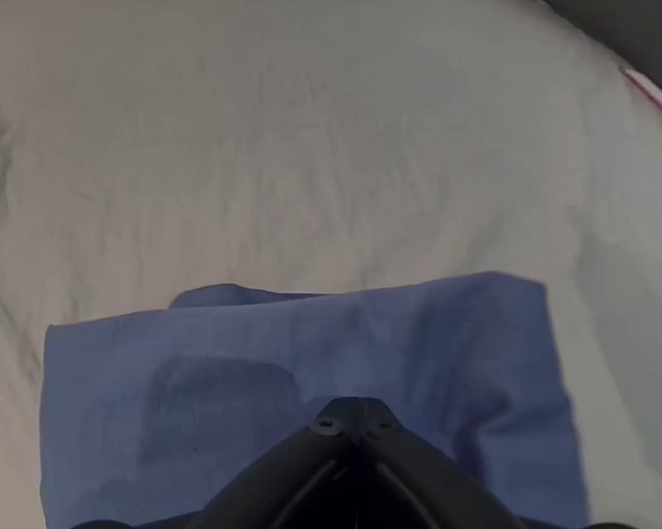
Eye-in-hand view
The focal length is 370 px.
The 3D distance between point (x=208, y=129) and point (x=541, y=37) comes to 69 cm.
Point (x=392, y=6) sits 47 cm from the camera.
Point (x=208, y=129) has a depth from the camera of 26 cm.
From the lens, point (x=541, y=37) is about 56 cm away.
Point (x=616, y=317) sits 21 cm from the camera.
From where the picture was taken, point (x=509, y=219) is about 25 cm away.
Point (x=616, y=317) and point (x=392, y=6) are 52 cm apart.
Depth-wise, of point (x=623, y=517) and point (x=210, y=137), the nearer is point (x=623, y=517).
